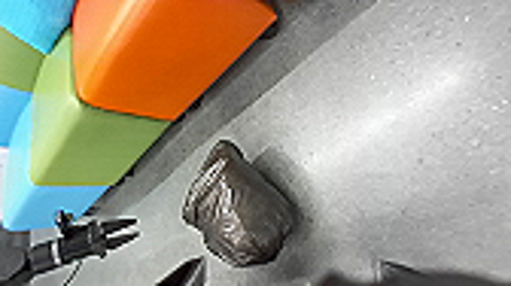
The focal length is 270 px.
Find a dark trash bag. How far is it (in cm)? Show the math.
Location: (235, 211)
Edges: (201, 176), (274, 253)
Size in pixels = sqrt((274 - 201)^2 + (253 - 176)^2) = 106 px
True size: about 27.3 cm
Depth = focal length * true size / size in pixels = 270 * 27.3 / 106 = 69.5 cm
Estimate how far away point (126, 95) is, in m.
0.880
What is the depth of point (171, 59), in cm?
81.5
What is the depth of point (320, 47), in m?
0.813
